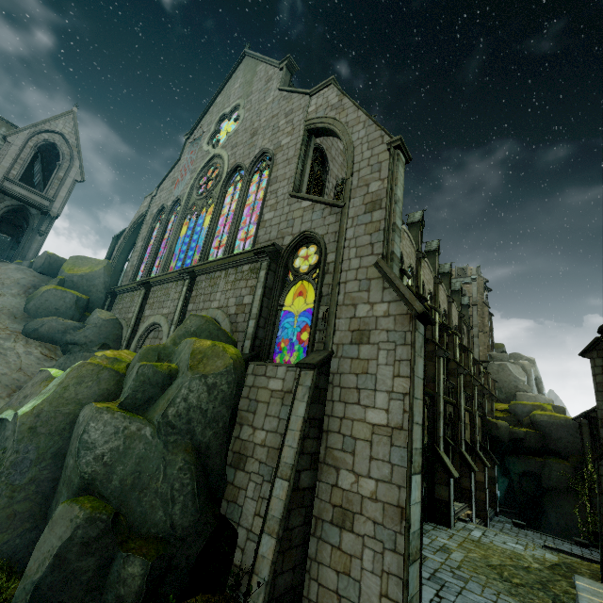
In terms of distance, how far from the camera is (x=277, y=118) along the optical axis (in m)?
17.3

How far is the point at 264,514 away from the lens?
741 cm

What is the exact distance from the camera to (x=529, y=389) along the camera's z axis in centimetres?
4078

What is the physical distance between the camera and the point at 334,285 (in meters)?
10.3

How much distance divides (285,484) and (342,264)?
22.2ft

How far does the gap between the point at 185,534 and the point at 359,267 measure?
8.50m

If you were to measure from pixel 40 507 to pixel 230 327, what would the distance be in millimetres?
7378

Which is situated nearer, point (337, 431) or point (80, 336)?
point (337, 431)

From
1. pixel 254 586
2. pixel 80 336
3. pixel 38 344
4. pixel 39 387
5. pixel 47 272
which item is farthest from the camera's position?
pixel 47 272

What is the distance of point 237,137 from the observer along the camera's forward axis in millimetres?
19734

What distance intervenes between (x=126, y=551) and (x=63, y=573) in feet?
3.51

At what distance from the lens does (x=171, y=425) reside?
7844mm

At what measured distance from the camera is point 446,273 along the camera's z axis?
3856 centimetres

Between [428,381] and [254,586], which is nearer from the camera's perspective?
[254,586]

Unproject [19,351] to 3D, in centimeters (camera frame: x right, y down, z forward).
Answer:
(-1346, 240, 1438)

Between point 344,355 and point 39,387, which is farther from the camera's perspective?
point 39,387

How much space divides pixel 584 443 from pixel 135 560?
3730 cm

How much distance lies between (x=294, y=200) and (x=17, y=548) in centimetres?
1383

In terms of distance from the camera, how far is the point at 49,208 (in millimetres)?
24547

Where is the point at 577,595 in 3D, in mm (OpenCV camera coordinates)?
(9191, 9819, 10055)

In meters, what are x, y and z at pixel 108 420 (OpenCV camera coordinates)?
(-4.91, 3.03, 7.68)

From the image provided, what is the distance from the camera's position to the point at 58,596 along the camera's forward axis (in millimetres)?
5746

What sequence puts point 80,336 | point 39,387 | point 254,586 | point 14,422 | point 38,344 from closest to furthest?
point 254,586 → point 14,422 → point 39,387 → point 38,344 → point 80,336
